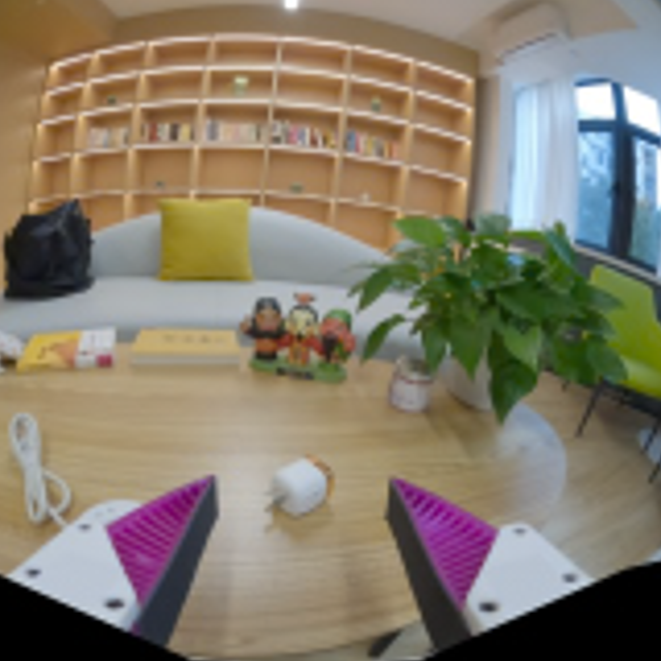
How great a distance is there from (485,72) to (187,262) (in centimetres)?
311.8

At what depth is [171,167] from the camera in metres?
2.553

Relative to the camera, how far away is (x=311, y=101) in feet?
8.444

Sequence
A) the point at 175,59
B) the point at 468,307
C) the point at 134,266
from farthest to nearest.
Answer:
the point at 175,59, the point at 134,266, the point at 468,307

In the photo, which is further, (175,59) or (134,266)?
(175,59)

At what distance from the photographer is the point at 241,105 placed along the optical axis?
7.822 feet

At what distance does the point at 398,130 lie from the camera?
2.770 metres

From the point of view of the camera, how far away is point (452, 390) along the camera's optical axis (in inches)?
25.33

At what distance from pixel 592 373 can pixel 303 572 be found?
43.6 centimetres

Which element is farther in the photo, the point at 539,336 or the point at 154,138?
the point at 154,138

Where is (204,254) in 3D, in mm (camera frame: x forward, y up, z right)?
(1394, 317, -509)

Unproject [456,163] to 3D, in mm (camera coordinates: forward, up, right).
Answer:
(2929, 1540, 1175)

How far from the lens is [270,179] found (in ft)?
8.908

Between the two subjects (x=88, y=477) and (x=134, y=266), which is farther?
(x=134, y=266)

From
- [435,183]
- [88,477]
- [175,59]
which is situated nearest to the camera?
[88,477]

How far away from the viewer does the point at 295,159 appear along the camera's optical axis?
8.872 ft

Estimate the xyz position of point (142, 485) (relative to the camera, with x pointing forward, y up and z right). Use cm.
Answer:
(33.2, -17.0, -20.5)

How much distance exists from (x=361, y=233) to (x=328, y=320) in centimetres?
254.4

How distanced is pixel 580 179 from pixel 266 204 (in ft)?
8.309

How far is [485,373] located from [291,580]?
45.8 centimetres

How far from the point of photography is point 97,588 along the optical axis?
2.19 inches

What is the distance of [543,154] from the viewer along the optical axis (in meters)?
2.311

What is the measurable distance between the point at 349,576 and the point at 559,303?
0.426m
